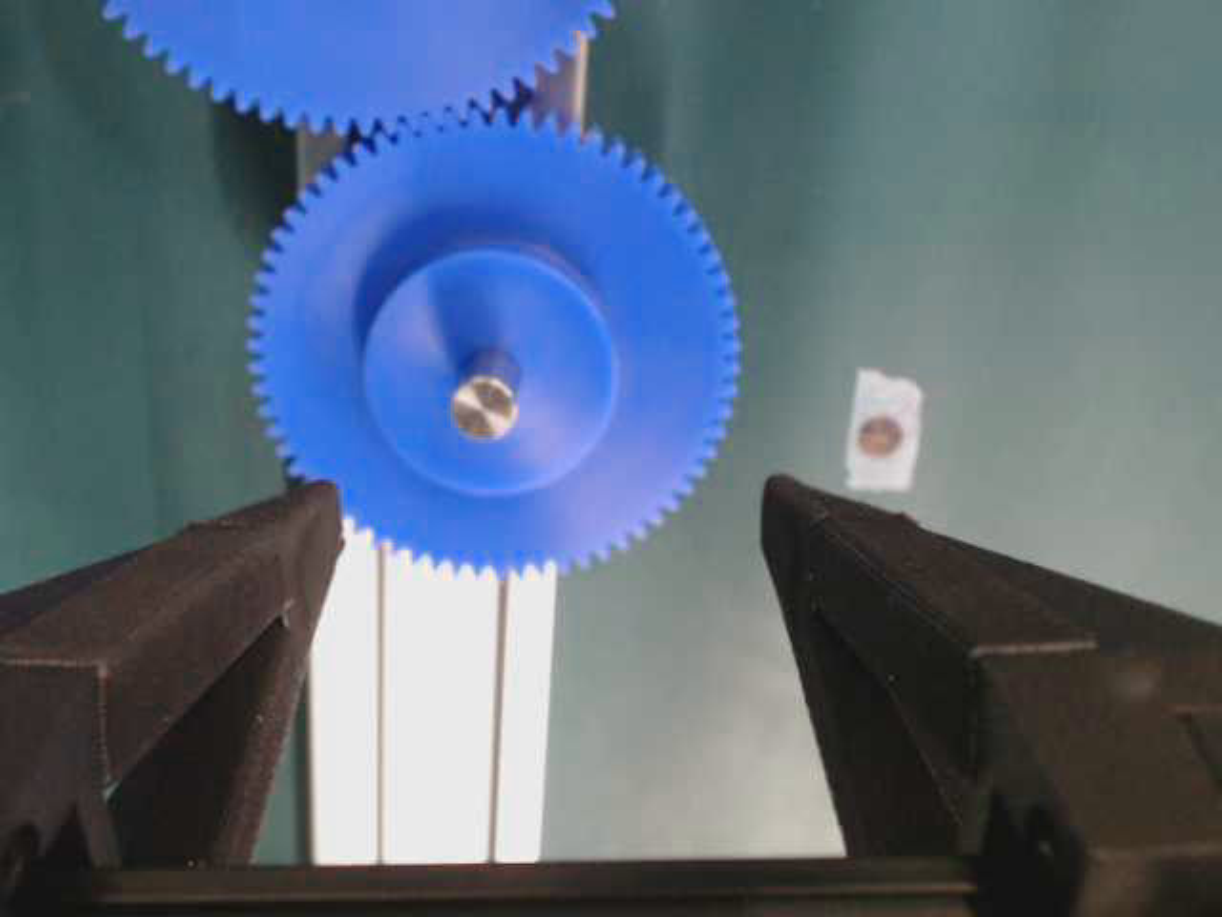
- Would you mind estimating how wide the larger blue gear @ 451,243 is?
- Around 101mm
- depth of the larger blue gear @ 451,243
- Around 242mm
